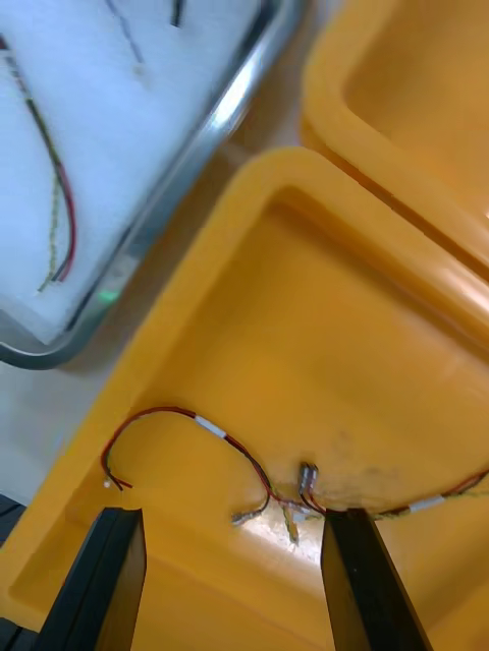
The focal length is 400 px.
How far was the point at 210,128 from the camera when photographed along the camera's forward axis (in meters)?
0.188

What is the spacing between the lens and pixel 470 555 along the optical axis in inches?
11.71

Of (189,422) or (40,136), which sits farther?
(189,422)

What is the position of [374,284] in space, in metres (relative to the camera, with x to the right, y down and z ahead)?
(0.082, -0.024, 0.238)

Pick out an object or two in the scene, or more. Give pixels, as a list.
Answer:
- loose red cable [182, 411]

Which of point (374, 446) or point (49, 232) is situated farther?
point (374, 446)

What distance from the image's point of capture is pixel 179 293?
17.5cm

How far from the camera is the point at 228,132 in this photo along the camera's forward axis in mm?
187

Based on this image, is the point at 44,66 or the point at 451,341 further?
the point at 451,341

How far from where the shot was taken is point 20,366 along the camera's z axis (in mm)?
223

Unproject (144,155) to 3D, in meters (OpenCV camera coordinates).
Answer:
(-0.049, -0.091, 0.213)

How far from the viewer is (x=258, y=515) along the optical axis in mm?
283

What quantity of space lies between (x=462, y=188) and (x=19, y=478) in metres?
0.343

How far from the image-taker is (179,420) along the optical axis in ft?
0.870

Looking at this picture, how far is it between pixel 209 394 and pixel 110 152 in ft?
0.501

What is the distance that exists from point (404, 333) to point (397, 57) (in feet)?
0.492

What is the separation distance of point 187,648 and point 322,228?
28.9 centimetres

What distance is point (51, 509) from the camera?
213mm
